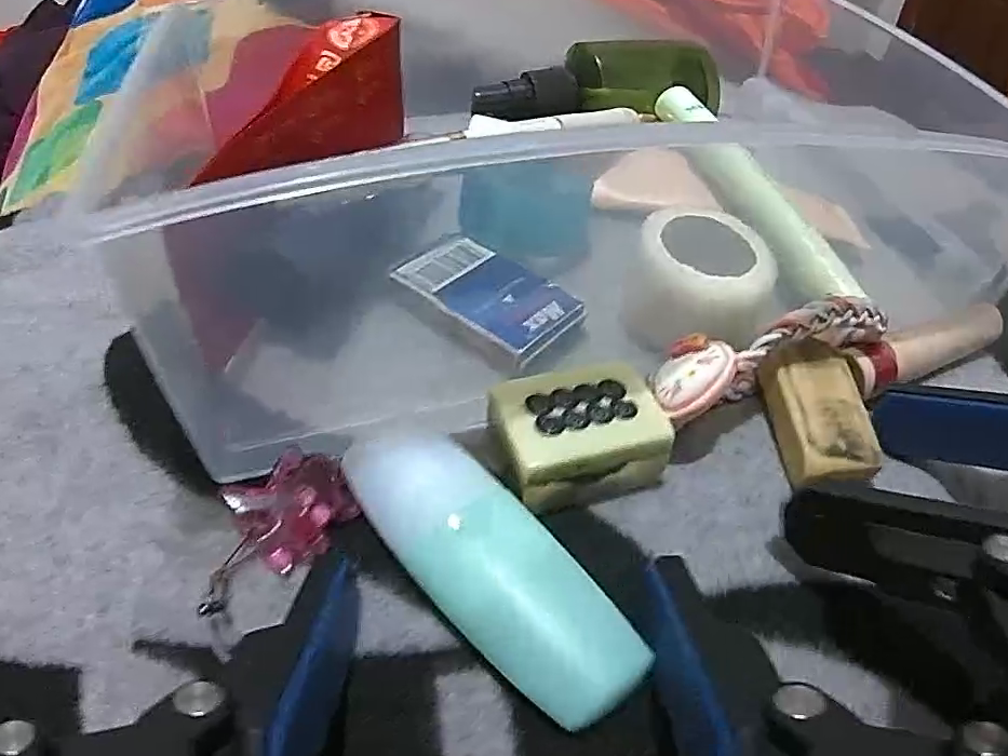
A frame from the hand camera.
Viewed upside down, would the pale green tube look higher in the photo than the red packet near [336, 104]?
yes

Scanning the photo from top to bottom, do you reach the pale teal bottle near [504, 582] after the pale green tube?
yes

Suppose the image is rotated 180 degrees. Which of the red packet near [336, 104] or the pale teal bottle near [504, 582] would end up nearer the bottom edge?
the red packet

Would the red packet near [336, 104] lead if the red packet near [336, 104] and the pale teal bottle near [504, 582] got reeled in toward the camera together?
no

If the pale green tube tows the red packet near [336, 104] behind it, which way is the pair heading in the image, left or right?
right

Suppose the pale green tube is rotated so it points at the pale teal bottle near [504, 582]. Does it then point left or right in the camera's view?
left

